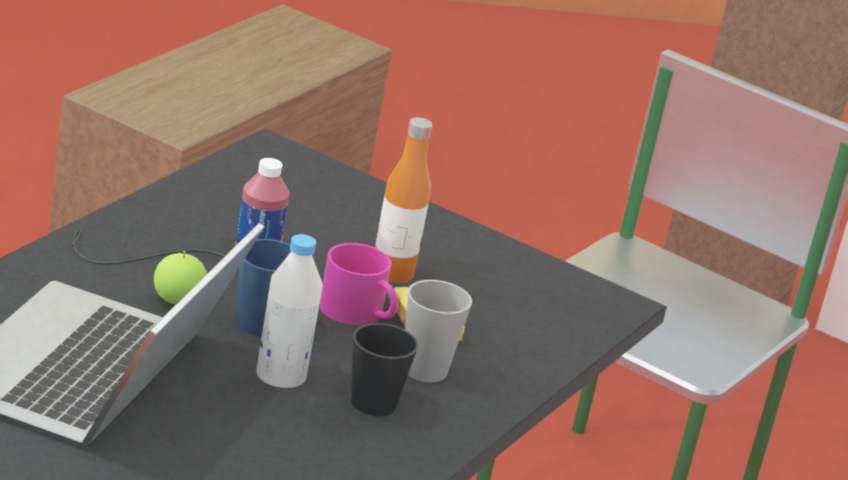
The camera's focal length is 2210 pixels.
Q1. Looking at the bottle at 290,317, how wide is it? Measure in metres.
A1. ~0.06 meters.

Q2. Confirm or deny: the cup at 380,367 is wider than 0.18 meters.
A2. No.

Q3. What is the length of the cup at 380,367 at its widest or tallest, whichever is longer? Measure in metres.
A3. ~0.11 meters.

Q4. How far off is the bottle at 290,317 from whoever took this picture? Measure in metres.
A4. ~2.70 meters.

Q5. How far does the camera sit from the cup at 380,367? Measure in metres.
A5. ~2.68 meters.

